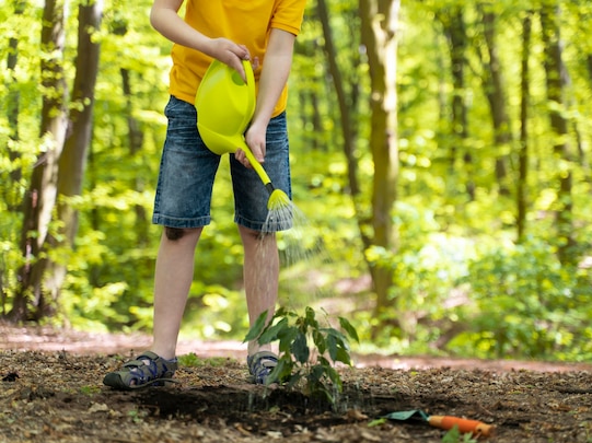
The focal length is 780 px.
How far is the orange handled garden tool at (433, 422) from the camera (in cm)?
233.8
